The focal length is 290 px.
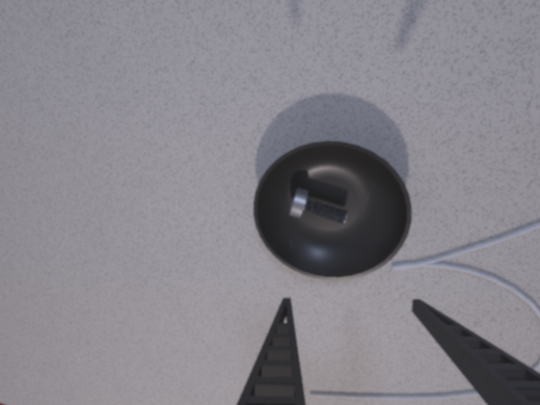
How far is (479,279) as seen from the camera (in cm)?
23.7

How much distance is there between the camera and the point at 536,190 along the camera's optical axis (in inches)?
7.91

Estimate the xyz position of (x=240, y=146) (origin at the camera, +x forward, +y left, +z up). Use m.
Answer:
(0.236, 0.025, 0.046)

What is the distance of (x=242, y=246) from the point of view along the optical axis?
0.910ft

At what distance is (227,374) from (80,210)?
26.1cm

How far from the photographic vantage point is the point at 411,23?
0.178 meters

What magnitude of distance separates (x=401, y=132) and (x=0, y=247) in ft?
1.572

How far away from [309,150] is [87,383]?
513 millimetres

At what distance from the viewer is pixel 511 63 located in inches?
6.89

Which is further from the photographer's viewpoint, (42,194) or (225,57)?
(42,194)

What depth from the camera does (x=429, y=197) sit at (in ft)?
0.719

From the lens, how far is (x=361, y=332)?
287 mm

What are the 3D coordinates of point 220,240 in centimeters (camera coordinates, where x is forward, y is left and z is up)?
(28.0, 4.9, -3.6)

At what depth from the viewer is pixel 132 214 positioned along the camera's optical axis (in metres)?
0.292

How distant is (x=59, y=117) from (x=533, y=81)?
36.9cm

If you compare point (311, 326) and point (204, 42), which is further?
point (311, 326)

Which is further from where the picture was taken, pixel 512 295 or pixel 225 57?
pixel 512 295
